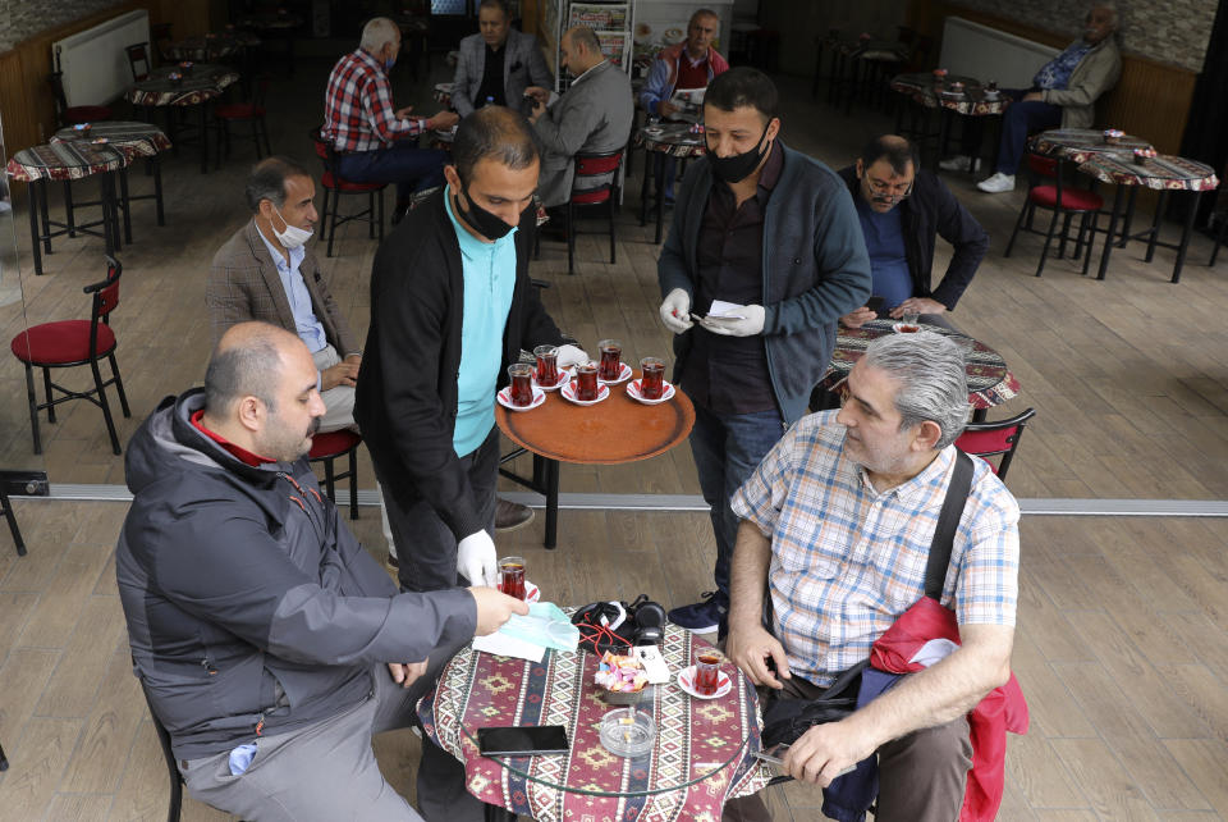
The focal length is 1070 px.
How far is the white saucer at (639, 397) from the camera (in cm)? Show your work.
Opposite edges: (625, 390), (675, 392)
Real span ≈ 15.7 cm
Span in pixels = √((675 - 625)² + (392 - 390)²) = 50 px
Distance = focal length · real span / span in pixels = 1070 · 15.7 / 50 = 336.0 cm
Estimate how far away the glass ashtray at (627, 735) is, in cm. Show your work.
Opposite edges: (598, 732), (655, 732)
Real span ≈ 11.0 cm
Span in pixels = 655 - 598 = 57 px
Distance = focal length · real span / span in pixels = 1070 · 11.0 / 57 = 206.5 cm
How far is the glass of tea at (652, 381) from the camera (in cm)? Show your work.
Opposite edges: (653, 357), (652, 400)
Real span ≈ 13.4 cm
Span in pixels = √((653 - 652)² + (400 - 357)²) = 43 px
Distance = focal length · real span / span in pixels = 1070 · 13.4 / 43 = 333.4 cm
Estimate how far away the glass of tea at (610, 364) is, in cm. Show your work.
Opposite edges: (611, 339), (611, 383)
Real span ≈ 14.5 cm
Span in pixels = 383 - 339 = 44 px
Distance = focal length · real span / span in pixels = 1070 · 14.5 / 44 = 352.6 cm
